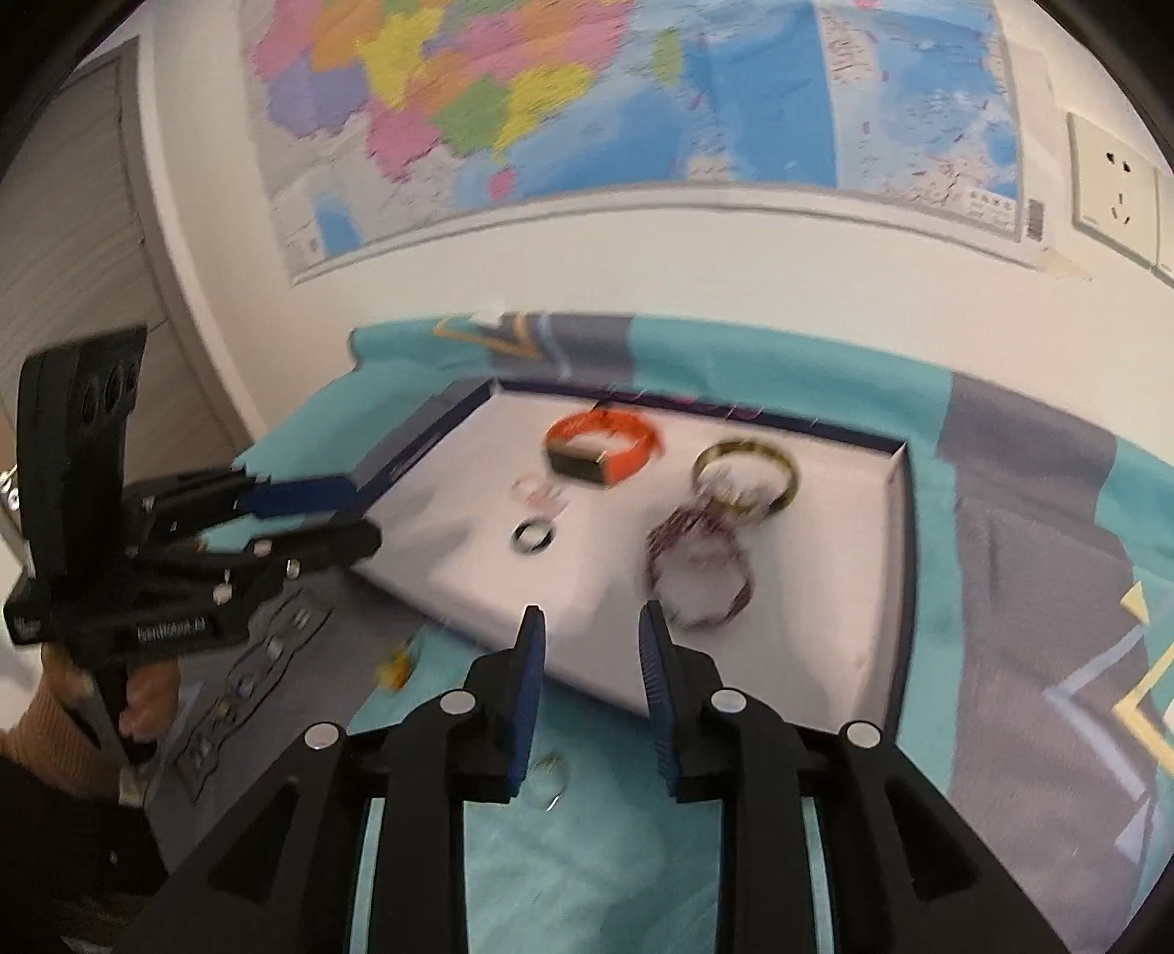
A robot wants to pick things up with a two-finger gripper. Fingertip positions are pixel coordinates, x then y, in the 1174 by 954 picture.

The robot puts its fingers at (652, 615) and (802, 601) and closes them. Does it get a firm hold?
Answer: Yes

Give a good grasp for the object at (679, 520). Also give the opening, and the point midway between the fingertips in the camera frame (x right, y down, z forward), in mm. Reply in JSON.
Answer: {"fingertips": [[661, 514], [778, 622]], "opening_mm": 85, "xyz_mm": [59, 26, 206]}

